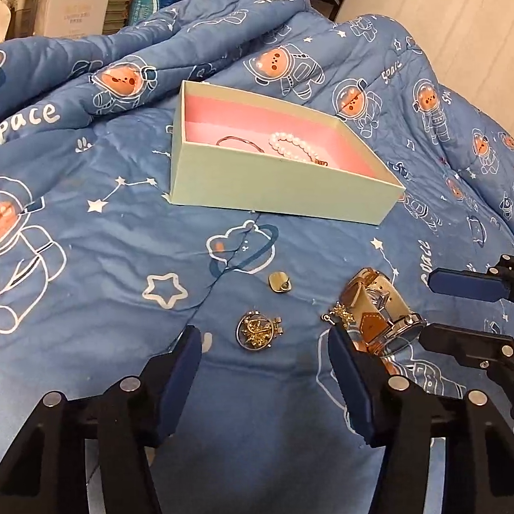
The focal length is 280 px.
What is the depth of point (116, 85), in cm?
21.0
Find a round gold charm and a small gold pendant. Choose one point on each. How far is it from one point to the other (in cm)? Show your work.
Round gold charm: pixel (259, 330), depth ≈ 14.1 cm
Small gold pendant: pixel (280, 280), depth ≈ 17.3 cm
Gap in the image plane ≈ 2.6 cm
Depth gap = 17.3 - 14.1 = 3.2 cm
Straight-line distance = √(gap in the image plane² + depth gap²) = √(2.6² + 3.2²) = 4.1 cm
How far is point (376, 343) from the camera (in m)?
0.151
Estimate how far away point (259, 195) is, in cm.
20.3
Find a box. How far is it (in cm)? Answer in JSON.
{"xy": [274, 180], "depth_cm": 19.5}
